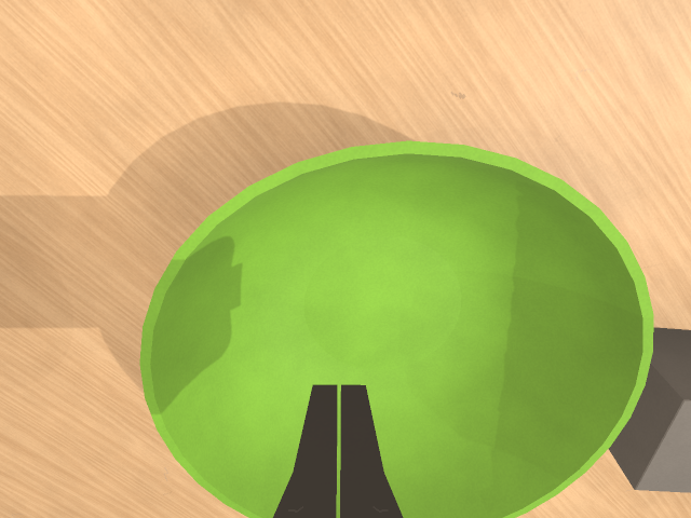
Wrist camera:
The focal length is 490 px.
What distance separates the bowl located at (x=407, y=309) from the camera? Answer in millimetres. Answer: About 190 mm.
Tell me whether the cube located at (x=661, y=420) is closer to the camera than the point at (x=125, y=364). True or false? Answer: true
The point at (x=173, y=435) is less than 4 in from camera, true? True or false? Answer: false
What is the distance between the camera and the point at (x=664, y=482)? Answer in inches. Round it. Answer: Maybe 7 in.
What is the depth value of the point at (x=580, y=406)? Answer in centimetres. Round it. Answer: 17 cm.
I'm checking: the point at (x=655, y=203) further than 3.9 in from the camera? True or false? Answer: true
